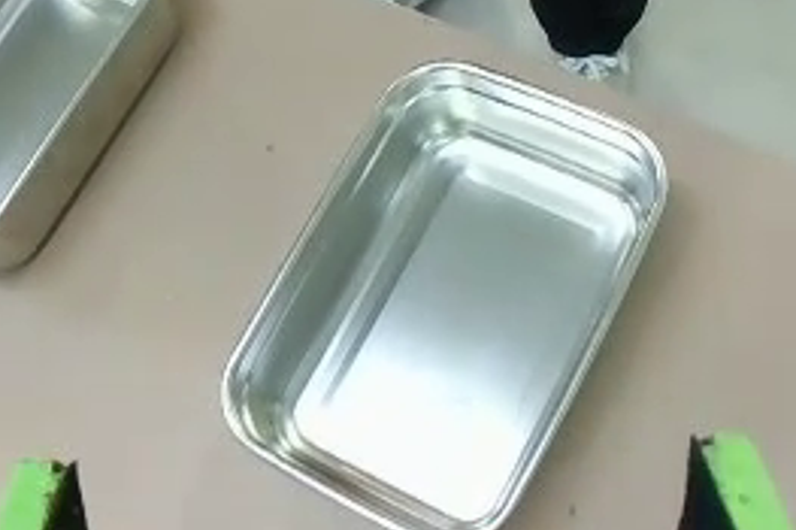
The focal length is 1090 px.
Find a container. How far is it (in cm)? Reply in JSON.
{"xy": [404, 374], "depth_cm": 46.7}
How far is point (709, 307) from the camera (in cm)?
44.7
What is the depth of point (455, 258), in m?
0.483
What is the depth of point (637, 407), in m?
0.437
